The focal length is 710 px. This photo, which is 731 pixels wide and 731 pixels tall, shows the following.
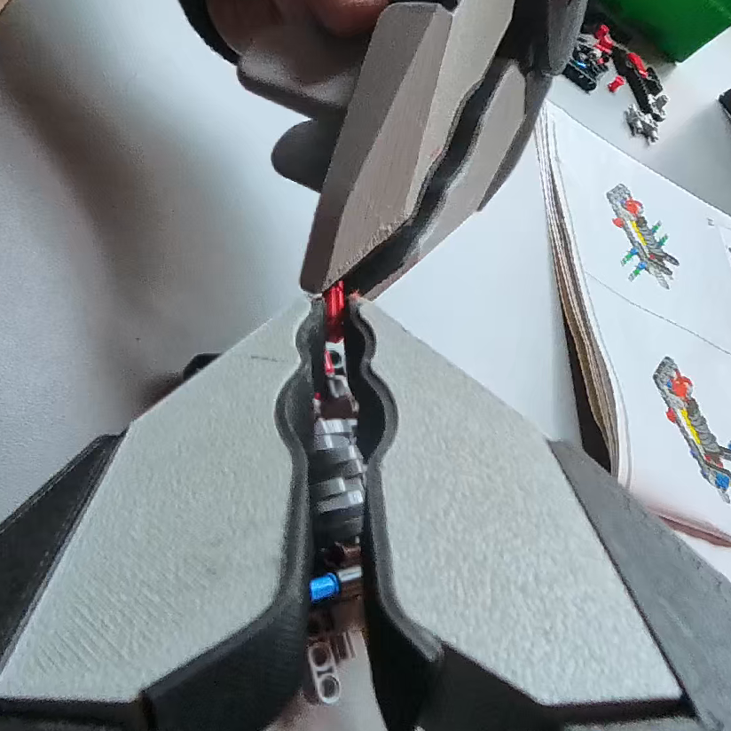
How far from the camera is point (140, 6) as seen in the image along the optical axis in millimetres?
288

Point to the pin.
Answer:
(337, 300)

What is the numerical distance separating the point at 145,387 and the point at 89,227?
0.06 m

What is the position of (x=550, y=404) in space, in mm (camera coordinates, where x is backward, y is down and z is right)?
(-316, 18, 80)

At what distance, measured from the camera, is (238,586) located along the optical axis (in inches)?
2.91

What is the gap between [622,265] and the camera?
15.75 inches

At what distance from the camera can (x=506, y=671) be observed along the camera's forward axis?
2.64 inches

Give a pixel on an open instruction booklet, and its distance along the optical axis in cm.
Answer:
[675,303], 41.3 cm

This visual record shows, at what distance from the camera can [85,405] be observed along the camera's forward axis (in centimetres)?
19.9

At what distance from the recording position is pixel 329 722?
0.20 meters

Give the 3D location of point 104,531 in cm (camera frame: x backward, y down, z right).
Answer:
(-8.0, 1.9, -3.0)

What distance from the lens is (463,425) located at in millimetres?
99

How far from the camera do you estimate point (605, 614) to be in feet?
0.24
